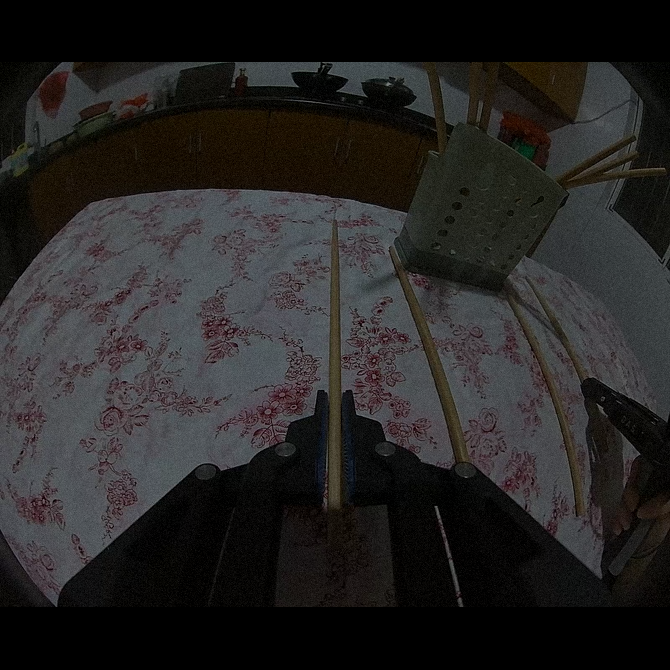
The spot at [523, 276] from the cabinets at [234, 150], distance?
1339 mm.

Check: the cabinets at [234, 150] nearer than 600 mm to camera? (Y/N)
N.

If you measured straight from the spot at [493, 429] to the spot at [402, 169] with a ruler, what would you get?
1375 mm.

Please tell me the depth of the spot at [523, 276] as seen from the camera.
304 mm.

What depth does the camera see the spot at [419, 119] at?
1094 mm.

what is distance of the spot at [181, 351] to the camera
132 mm.

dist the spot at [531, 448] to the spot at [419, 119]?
1723 mm.

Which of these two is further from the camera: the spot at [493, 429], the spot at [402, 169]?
The spot at [402, 169].

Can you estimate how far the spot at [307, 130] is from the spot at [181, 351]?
1284 mm.

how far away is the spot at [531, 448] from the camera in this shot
131 mm.

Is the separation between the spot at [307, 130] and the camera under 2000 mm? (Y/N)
Y.

